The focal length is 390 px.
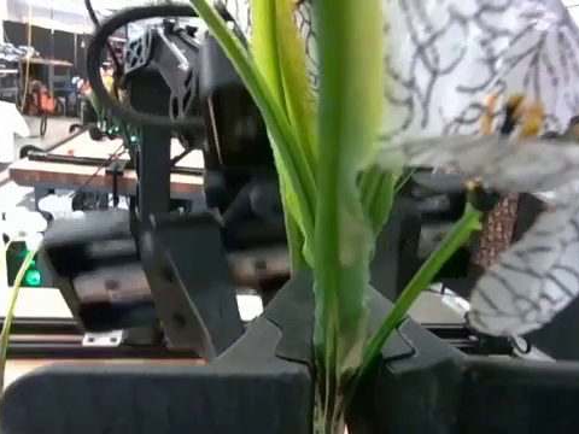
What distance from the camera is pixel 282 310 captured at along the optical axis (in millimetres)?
76

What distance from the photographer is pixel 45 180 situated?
1403 mm

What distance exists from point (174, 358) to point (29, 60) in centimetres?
526.6

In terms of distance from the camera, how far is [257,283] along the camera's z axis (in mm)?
164

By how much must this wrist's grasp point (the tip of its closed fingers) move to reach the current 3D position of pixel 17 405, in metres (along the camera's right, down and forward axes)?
(-0.034, -0.003, -0.075)

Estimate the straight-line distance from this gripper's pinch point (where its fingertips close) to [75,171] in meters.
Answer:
1.546

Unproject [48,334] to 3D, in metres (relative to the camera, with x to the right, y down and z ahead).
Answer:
(-0.343, 0.168, 0.550)

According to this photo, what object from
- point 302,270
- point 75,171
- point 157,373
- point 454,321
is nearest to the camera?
point 157,373

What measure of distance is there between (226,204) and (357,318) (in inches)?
4.27

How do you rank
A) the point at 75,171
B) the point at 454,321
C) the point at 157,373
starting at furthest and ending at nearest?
the point at 75,171 > the point at 454,321 > the point at 157,373

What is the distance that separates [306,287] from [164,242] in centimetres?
6.4

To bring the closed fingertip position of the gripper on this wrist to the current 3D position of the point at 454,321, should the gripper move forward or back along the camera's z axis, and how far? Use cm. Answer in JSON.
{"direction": "forward", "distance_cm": 64.2}

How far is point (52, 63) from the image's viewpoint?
4542 millimetres

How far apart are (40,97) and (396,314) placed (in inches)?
222.19

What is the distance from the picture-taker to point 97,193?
4.798 feet

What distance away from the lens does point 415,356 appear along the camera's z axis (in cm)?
6.1

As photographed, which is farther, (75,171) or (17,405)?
(75,171)

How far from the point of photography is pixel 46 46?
4485 mm

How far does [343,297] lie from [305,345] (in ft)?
0.044

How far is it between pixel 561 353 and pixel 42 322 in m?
2.358

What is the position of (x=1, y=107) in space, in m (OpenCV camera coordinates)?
(-2.992, -1.134, 4.017)

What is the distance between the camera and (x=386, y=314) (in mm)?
74

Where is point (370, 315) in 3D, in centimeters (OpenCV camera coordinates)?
(1.6, 1.9, 7.5)

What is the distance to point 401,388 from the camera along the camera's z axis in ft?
0.179

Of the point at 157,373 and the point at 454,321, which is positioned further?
the point at 454,321

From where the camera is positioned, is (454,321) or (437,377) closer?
(437,377)
